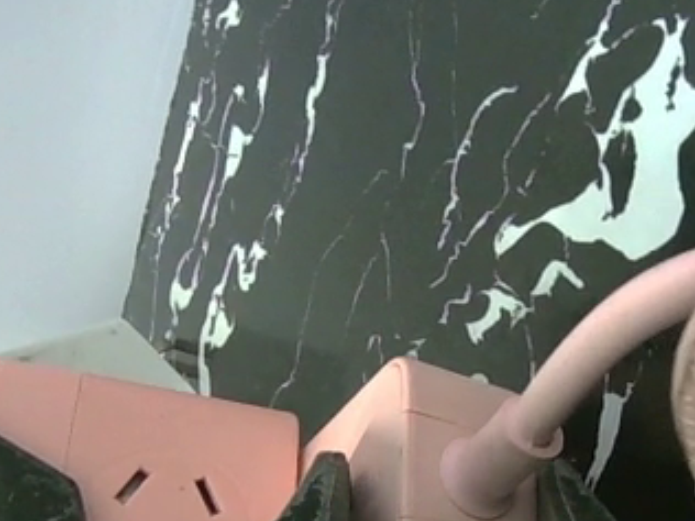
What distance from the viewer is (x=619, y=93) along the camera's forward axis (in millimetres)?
152

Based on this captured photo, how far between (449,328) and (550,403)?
0.263 ft

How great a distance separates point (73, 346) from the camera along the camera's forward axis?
13.02 inches

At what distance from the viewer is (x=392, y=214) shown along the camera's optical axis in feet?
0.711

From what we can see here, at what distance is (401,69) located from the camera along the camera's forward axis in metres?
0.218

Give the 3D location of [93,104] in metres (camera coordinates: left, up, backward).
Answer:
(0.115, 0.070, -0.427)

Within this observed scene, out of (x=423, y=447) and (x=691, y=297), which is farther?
(x=423, y=447)

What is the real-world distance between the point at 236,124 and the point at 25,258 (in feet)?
0.696

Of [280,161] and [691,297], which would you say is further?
[280,161]

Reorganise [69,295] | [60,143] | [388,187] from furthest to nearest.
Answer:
[69,295], [60,143], [388,187]

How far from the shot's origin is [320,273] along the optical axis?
9.82 inches

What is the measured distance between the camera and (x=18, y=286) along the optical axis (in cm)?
48.4

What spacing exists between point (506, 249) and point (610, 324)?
0.247ft

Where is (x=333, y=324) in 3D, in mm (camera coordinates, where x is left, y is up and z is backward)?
(4, -18, -241)

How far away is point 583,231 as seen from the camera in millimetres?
157

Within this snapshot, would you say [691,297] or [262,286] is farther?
[262,286]

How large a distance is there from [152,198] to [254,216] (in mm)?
115

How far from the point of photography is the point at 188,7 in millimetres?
371

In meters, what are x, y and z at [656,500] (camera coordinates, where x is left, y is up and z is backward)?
(-0.052, -0.040, -0.136)

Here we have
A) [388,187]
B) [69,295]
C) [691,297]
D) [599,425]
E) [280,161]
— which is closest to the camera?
[691,297]

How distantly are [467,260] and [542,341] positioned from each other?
31 mm

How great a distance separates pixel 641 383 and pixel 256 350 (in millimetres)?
166

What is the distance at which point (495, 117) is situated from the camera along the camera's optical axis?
0.183m
